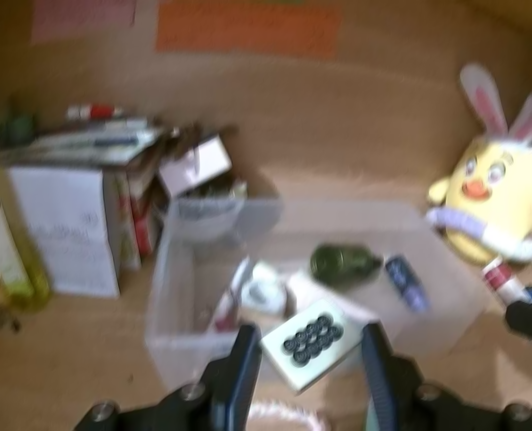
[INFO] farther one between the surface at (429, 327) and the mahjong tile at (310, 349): surface at (429, 327)
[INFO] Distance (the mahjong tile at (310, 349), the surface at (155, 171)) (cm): 27.1
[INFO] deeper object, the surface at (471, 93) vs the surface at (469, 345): surface at (471, 93)
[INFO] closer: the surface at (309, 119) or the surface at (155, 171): surface at (155, 171)
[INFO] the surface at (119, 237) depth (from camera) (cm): 29.7
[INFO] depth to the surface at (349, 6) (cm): 29.9
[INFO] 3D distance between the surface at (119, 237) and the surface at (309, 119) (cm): 25.8
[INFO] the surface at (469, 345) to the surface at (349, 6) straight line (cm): 40.0
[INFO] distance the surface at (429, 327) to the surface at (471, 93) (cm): 33.6
